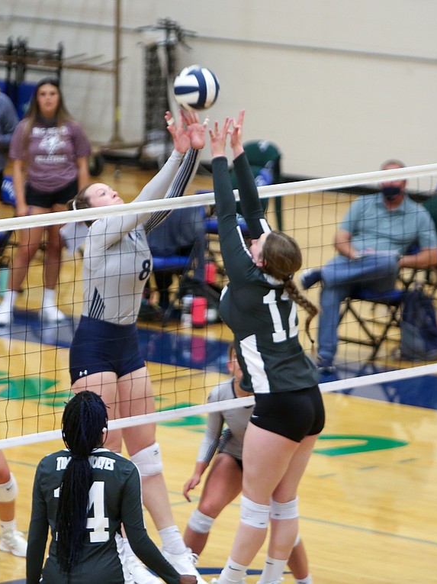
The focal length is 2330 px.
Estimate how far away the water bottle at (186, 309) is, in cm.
1968.7
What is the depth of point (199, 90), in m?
10.906
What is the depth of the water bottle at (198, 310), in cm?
1937.5
